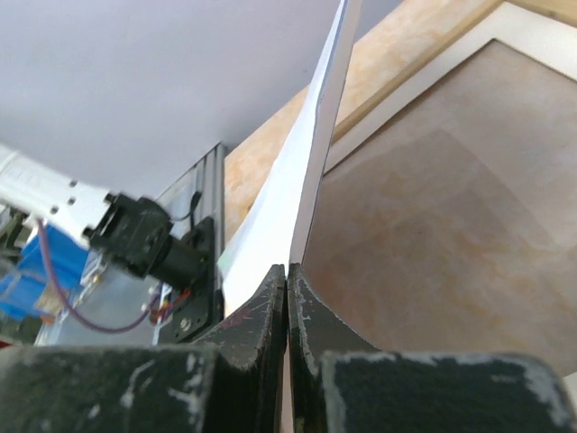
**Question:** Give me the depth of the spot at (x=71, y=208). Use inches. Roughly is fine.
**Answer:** 17

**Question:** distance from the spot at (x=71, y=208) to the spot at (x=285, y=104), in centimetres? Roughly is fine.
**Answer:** 42

